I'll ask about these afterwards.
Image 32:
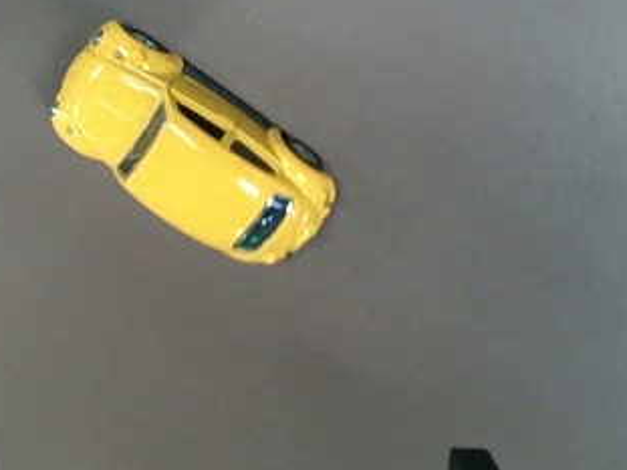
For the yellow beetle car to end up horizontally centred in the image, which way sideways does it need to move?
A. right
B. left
A.
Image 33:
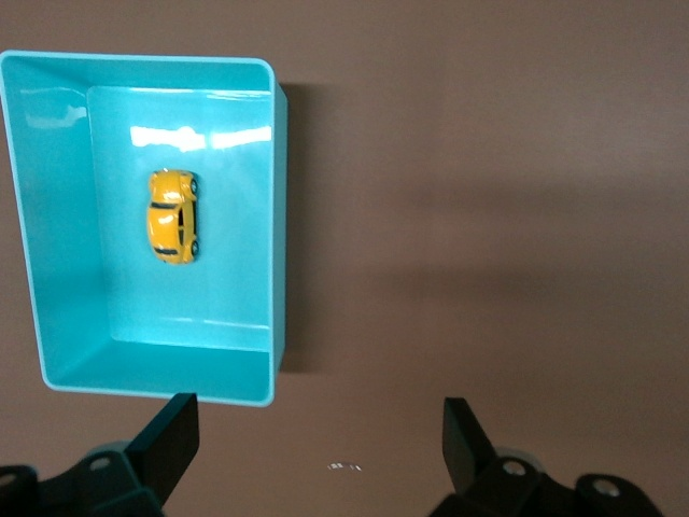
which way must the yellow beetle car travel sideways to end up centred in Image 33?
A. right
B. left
A.
